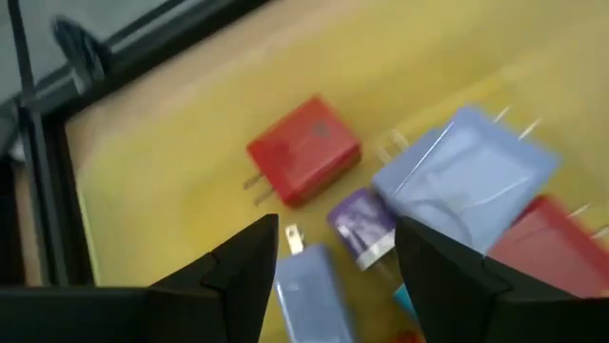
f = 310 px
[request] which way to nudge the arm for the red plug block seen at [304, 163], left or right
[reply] Going by the photo, left.
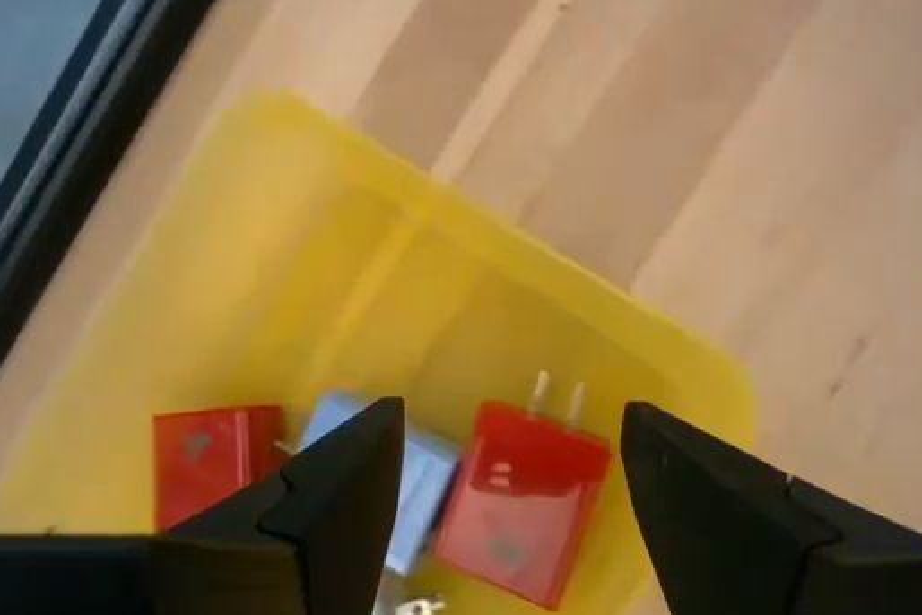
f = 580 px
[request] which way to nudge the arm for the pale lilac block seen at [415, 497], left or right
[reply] Going by the photo, left.
